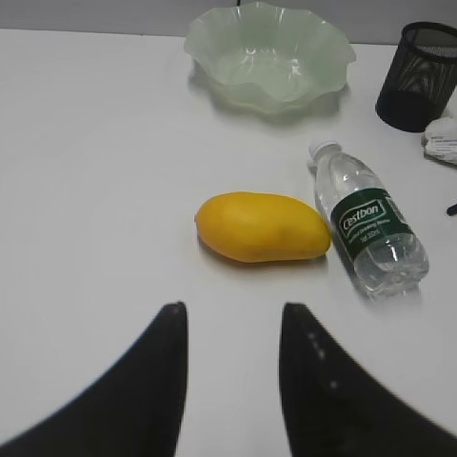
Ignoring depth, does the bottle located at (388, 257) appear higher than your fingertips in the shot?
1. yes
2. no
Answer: 1
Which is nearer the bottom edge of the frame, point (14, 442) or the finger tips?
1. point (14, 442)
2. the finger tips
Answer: 1
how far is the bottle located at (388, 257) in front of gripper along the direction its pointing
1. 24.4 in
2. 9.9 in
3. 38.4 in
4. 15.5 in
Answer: 2
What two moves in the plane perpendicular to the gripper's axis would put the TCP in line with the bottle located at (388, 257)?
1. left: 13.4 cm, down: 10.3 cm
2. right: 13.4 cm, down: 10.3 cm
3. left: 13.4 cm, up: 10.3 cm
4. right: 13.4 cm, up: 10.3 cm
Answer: 2
